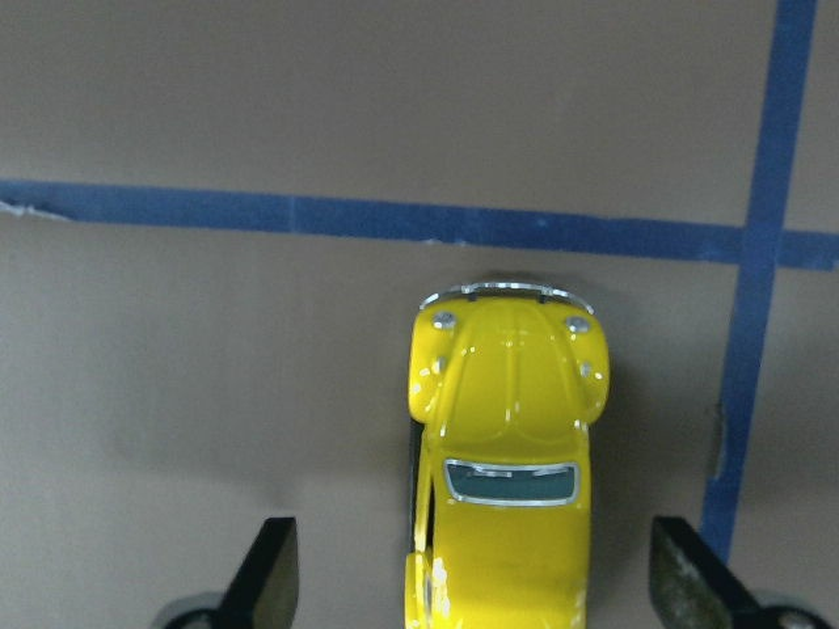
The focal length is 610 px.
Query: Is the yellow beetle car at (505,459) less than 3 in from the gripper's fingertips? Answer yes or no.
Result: Yes
